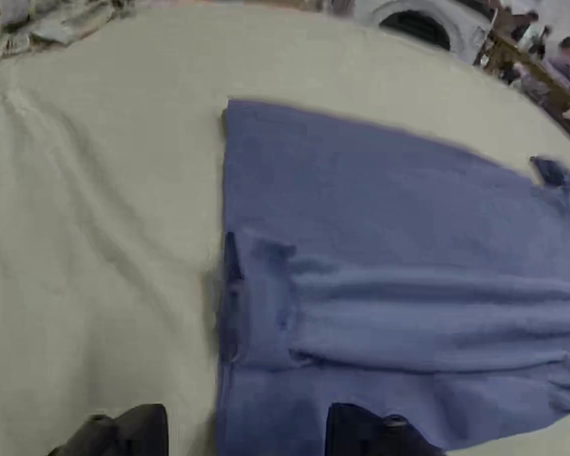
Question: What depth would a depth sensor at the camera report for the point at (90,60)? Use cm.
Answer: About 28.9 cm

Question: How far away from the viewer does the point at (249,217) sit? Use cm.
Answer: About 16.8 cm

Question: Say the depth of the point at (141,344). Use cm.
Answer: About 11.7 cm

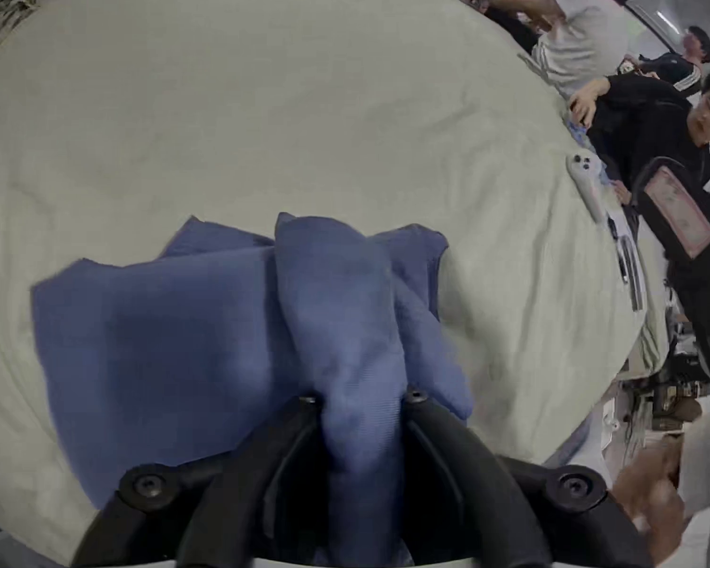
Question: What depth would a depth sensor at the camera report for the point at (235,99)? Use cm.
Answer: About 15.7 cm

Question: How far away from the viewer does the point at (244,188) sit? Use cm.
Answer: About 14.7 cm

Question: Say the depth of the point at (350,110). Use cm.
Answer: About 19.1 cm

